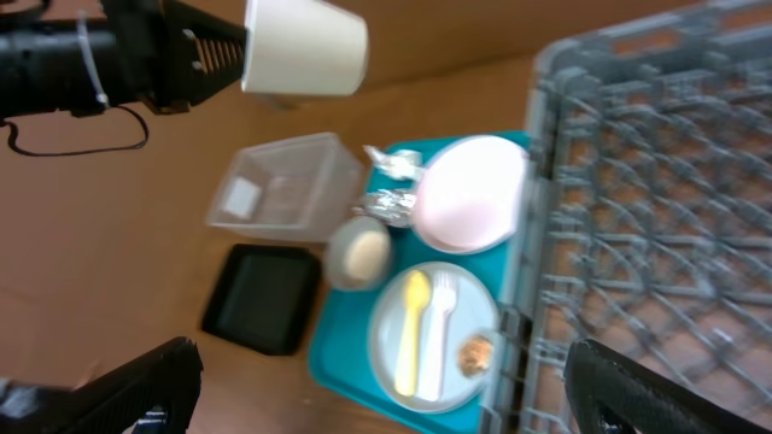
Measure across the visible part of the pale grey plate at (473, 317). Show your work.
Physical span ≈ 18.6 cm
Edge pixels: (416, 410), (444, 263)
Span in pixels = √((444 − 416)² + (410 − 263)²) = 150 px
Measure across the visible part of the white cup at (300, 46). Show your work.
Physical span ≈ 8.7 cm
Edge pixels: (248, 44), (367, 49)
Span in pixels = √((367 − 248)² + (49 − 44)²) = 119 px
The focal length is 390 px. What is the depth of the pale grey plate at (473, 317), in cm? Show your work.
Depth = focal length × physical span ÷ span in pixels = 390 × 18.6 ÷ 150 = 48.4 cm
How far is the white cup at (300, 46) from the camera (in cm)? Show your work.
Depth = focal length × physical span ÷ span in pixels = 390 × 8.7 ÷ 119 = 28.5 cm
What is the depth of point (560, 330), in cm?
41.8
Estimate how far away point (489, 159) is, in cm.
57.1
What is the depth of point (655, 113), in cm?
45.0
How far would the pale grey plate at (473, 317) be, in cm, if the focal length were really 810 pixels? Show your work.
Depth = focal length × physical span ÷ span in pixels = 810 × 18.6 ÷ 150 = 100.4 cm
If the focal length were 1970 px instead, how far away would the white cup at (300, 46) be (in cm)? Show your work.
Depth = focal length × physical span ÷ span in pixels = 1970 × 8.7 ÷ 119 = 144.0 cm
